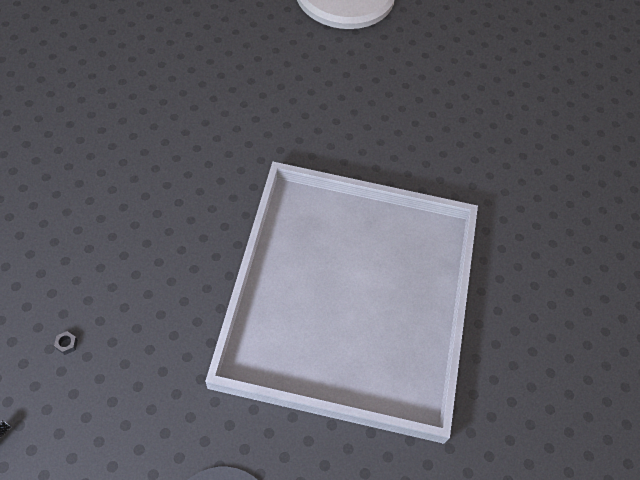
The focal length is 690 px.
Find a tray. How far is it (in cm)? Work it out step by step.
Position in the image: (350, 303)
Edge pixels: (238, 273), (462, 324)
Size in pixels = √((462 - 238)² + (324 - 273)²) = 230 px
Actual size ≈ 20.0 cm
Distance from the camera = focal length × actual size / size in pixels = 690 × 20.0 / 230 = 60.0 cm
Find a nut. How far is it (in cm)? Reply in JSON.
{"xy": [61, 339], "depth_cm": 58.9}
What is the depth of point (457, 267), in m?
0.65
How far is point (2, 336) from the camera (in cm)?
59.1
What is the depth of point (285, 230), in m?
0.66
